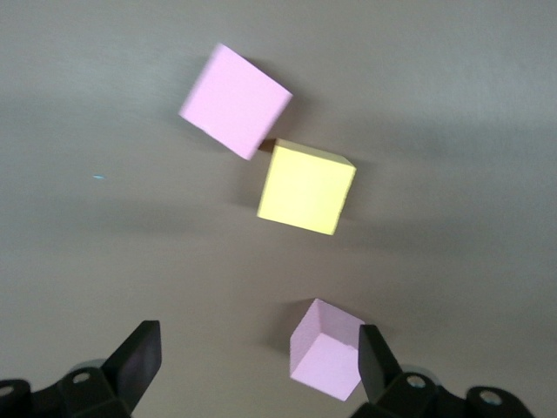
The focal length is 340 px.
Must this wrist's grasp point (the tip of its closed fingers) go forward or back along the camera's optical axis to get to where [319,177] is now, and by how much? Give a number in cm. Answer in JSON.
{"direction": "forward", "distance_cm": 10.0}

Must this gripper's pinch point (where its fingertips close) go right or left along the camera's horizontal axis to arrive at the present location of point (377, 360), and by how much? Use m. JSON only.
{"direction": "right", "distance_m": 0.045}

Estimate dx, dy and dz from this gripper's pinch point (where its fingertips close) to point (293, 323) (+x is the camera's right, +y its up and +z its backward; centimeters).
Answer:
(2.4, -6.1, -21.2)

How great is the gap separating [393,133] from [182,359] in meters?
0.340

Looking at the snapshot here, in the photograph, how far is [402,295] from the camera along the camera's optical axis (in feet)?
1.190

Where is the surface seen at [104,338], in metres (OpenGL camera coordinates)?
(-0.205, -0.145, -0.387)

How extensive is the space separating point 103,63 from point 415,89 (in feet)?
0.914

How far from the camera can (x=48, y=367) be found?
15.82 inches

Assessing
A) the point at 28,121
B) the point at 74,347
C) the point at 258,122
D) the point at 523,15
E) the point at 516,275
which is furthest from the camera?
the point at 74,347

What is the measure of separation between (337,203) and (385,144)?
0.088m

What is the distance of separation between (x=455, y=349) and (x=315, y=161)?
0.948 feet

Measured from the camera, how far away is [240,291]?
365 mm

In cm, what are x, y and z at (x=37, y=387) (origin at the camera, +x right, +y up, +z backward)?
(-29.9, -21.4, -41.1)

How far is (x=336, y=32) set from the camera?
0.936ft

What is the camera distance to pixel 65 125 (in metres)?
0.314

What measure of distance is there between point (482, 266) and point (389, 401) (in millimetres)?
315

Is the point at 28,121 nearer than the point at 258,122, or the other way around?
the point at 258,122

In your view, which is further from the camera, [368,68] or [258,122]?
[368,68]

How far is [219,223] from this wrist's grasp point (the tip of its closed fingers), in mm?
191

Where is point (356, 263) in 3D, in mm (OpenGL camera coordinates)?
(78, -53, -352)

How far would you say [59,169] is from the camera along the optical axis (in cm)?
32.7

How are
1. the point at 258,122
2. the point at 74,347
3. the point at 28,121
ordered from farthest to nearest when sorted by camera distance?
the point at 74,347, the point at 28,121, the point at 258,122

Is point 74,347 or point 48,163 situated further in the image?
point 74,347

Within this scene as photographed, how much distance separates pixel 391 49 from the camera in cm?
28.9

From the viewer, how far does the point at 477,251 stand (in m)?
0.345

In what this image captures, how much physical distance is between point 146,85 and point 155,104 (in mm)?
17

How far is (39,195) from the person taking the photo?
335mm
